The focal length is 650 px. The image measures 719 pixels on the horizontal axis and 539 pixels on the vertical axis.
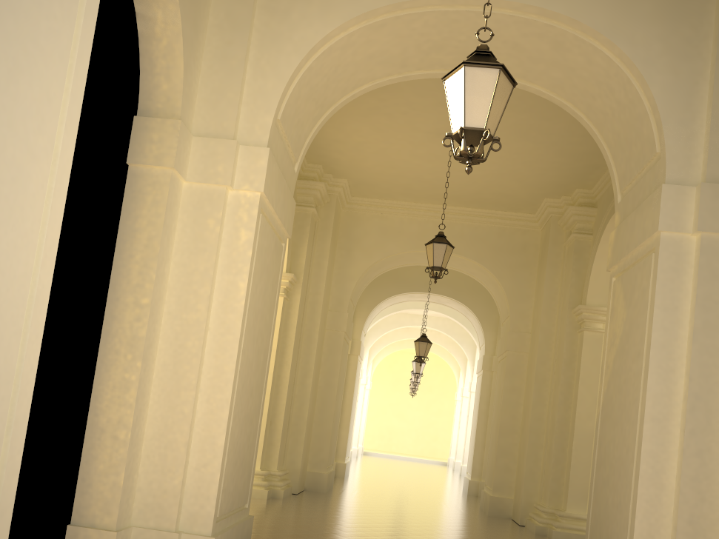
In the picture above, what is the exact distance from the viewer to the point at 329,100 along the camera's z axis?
24.7 ft

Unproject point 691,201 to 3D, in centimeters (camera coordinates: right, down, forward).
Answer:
(290, -58, 584)

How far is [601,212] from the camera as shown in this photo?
12299 millimetres

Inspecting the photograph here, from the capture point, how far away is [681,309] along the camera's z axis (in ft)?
18.5

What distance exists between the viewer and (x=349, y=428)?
18250 millimetres

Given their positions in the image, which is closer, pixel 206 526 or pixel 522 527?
pixel 206 526

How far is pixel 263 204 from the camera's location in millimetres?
6316

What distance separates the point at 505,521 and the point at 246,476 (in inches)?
310

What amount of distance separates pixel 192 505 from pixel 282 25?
455 centimetres

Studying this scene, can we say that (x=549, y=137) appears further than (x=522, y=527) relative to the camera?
No

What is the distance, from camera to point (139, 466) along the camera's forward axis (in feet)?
18.2

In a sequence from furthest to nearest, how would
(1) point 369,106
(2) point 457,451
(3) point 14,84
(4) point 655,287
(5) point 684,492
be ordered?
(2) point 457,451 → (1) point 369,106 → (4) point 655,287 → (5) point 684,492 → (3) point 14,84

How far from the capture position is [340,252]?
48.7 feet

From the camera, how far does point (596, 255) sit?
38.9 feet

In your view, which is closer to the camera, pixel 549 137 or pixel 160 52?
pixel 160 52

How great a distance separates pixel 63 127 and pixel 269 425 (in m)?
10.0

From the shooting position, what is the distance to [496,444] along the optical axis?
13.7m

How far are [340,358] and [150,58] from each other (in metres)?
9.19

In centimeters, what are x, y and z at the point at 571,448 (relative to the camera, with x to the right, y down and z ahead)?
(387, 325, 1153)

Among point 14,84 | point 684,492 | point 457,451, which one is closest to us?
point 14,84

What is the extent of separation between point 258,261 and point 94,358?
5.72ft

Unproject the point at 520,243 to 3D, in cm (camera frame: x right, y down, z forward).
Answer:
(355, -56, 1462)

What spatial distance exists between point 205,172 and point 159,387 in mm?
2007
